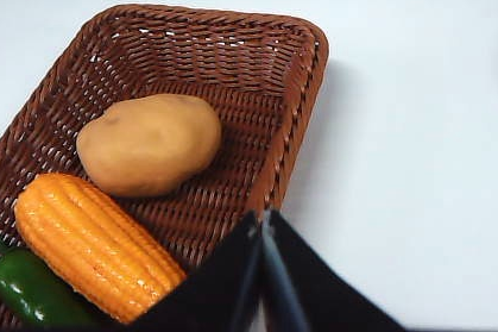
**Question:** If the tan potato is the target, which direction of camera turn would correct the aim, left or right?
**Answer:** Left

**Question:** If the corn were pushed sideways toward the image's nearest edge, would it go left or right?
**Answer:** Left

